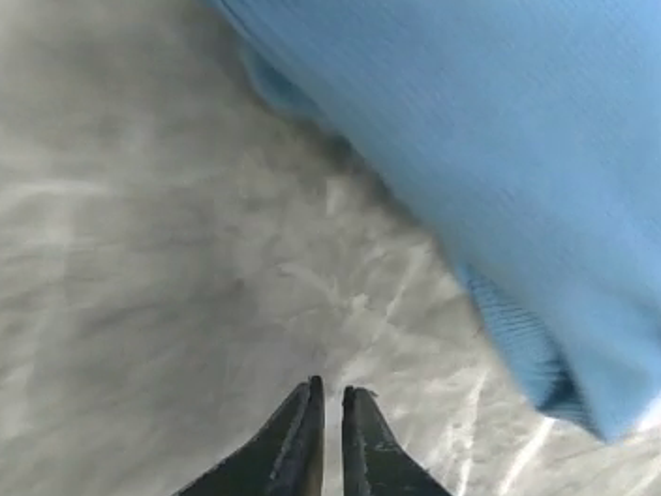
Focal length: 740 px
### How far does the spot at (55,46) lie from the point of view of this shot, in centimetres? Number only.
12.5

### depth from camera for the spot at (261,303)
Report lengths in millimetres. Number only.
159

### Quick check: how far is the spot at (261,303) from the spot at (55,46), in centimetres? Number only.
6.4

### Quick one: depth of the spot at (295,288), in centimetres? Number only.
16.2

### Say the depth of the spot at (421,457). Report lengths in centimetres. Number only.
20.0

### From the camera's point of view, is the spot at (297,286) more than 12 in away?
no

